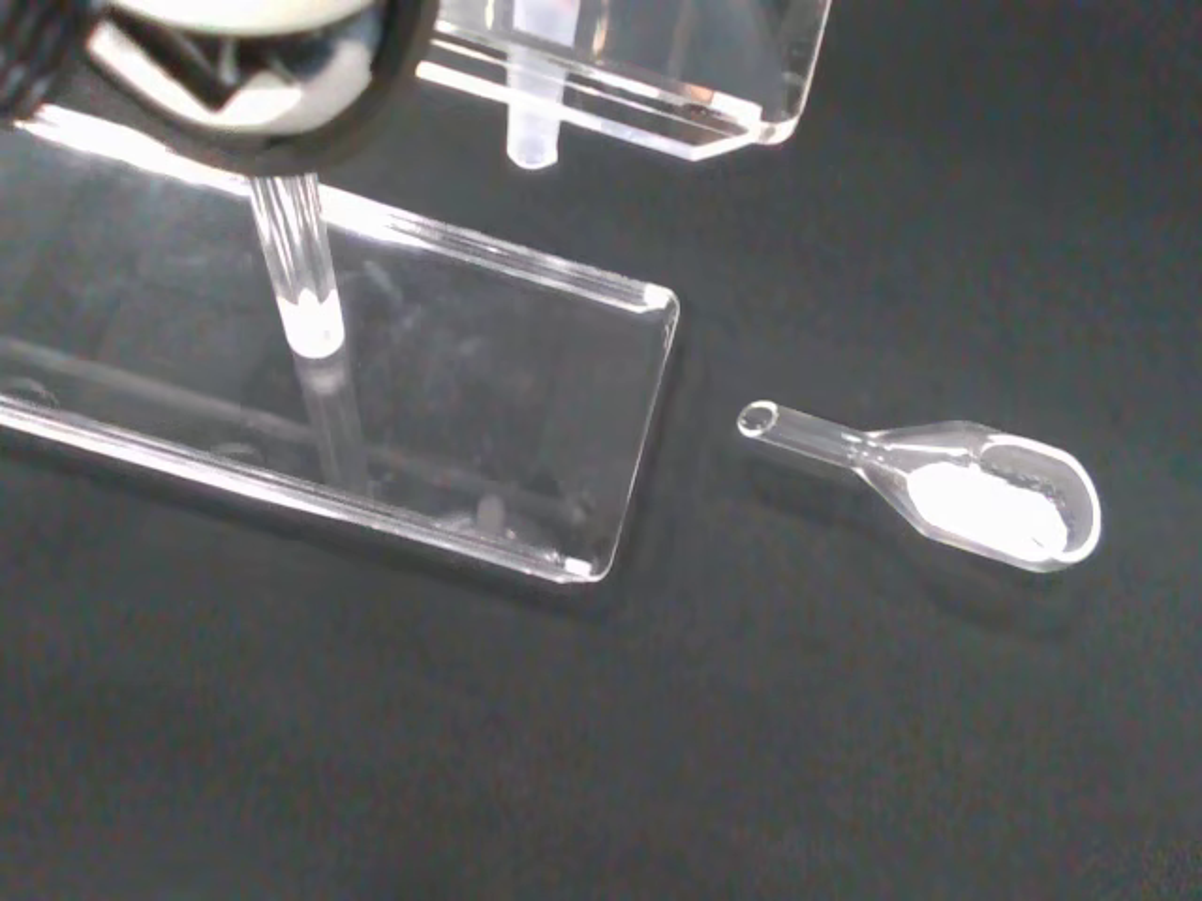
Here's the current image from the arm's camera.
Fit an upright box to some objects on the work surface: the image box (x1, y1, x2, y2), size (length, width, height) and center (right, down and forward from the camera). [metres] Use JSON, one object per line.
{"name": "clear glass scoop", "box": [738, 402, 1102, 573], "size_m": [0.104, 0.033, 0.017], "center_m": [0.092, 0.007, 0.333]}

